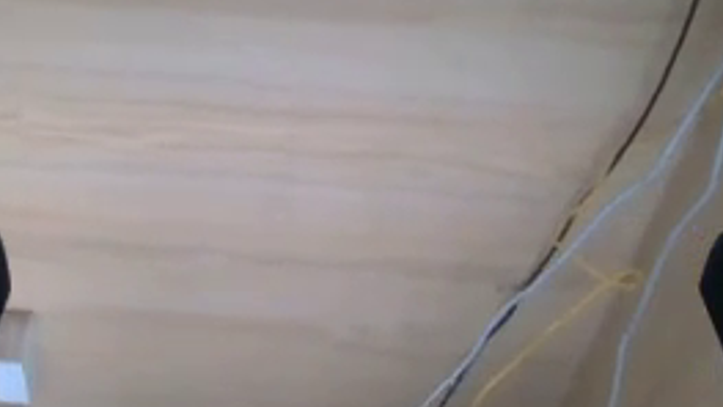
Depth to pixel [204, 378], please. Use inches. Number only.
46.9
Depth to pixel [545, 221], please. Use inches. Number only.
41.4
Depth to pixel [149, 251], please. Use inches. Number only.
41.0
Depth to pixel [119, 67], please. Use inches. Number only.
35.1
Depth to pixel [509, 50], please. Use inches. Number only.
35.9
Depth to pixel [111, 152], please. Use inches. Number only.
37.5
